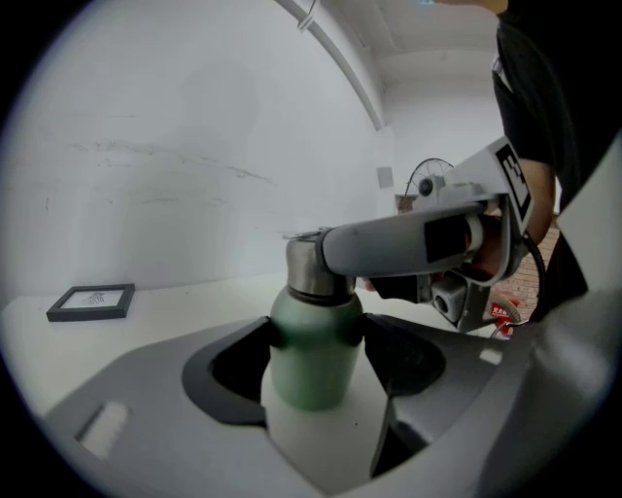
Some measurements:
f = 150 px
depth reading for the surface at (349, 180):
813 millimeters
est. distance the bottle seen at (313, 373) to the surface at (345, 285):
76 millimeters
the surface at (324, 112) depth (from camera):
559 millimeters
the surface at (345, 285) z-depth:
97 millimeters
